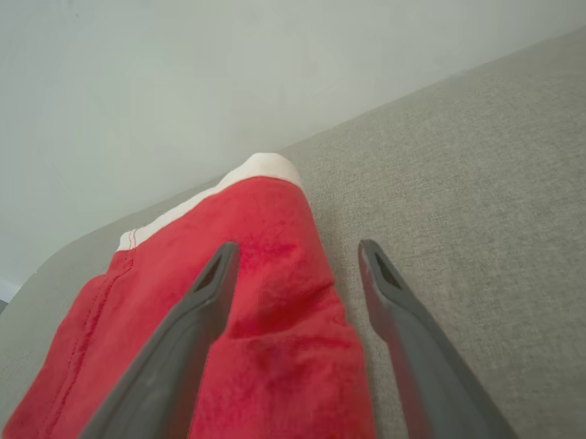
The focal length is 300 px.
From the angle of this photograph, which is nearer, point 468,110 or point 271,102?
point 468,110

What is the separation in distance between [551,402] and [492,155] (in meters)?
0.111

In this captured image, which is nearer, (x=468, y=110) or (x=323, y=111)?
(x=468, y=110)

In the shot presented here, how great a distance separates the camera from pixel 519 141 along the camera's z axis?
0.476ft

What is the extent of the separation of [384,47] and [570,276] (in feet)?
1.168

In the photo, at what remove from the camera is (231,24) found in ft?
1.226

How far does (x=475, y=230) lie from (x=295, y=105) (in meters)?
0.377

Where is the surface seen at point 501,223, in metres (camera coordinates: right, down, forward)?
(0.086, 0.002, 0.118)

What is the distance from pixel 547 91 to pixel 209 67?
1.297ft

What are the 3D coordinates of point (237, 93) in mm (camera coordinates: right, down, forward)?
(-82, -186, 446)

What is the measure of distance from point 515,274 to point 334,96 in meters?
0.377

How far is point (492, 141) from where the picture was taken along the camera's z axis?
152 millimetres

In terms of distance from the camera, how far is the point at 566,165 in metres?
0.126

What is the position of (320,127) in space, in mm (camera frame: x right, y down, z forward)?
(42, -144, 465)

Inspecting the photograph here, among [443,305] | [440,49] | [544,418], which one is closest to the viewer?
[544,418]

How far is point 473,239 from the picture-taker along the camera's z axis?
11.8 cm

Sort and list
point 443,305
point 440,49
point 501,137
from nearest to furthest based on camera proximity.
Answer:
point 443,305 → point 501,137 → point 440,49

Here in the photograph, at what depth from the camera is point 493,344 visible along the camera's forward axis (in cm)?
9.2

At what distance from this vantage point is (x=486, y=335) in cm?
9.5

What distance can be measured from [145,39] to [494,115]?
434 mm

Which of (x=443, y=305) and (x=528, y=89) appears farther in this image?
(x=528, y=89)

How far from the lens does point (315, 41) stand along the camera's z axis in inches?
14.70

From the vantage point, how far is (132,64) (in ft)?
1.428
